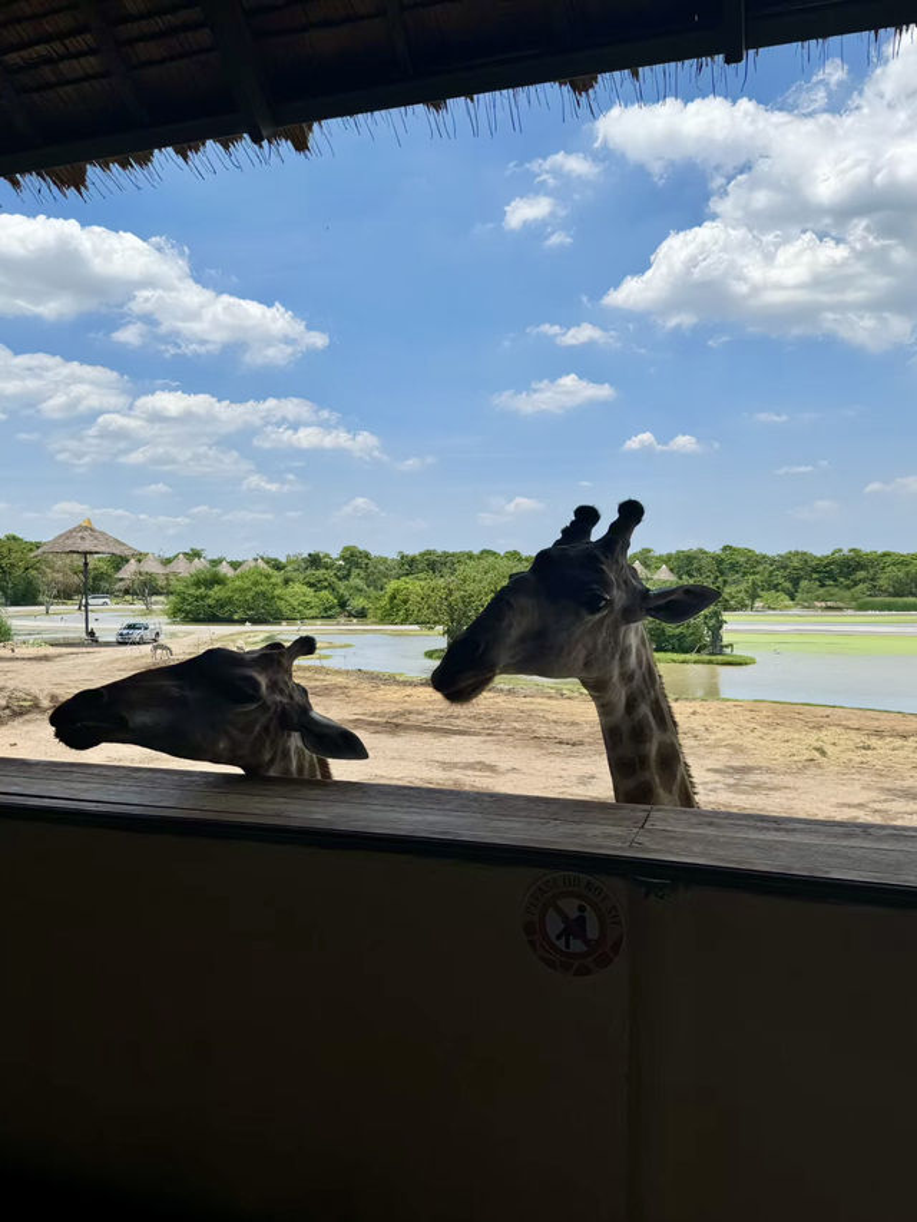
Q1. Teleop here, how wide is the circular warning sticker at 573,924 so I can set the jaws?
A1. 0.19 metres

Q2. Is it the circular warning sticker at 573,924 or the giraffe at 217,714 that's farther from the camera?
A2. the giraffe

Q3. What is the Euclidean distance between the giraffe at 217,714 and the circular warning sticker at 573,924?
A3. 1.19 metres

